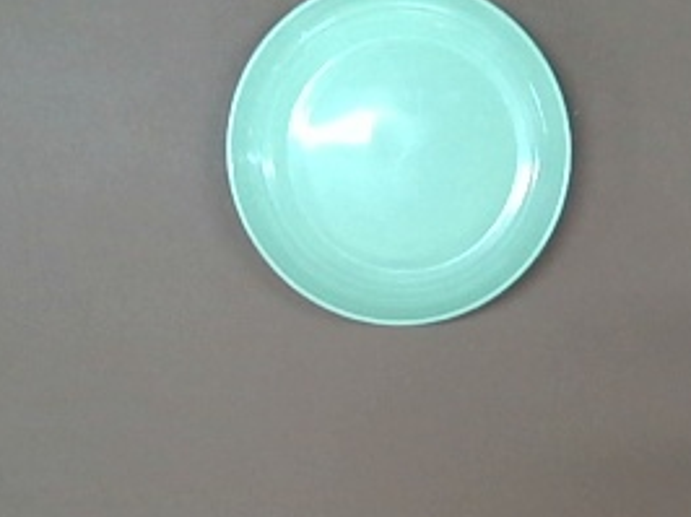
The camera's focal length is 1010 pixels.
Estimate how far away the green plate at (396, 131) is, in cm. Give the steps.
Actual span ≈ 19.9 cm
Edges: (227, 149), (570, 149)
Span in the image = 570 - 227 = 343 px
Depth = focal length × actual span / span in the image = 1010 × 19.9 / 343 = 58.6 cm
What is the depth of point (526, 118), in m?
0.59
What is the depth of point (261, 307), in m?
0.62
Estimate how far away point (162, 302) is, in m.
0.62
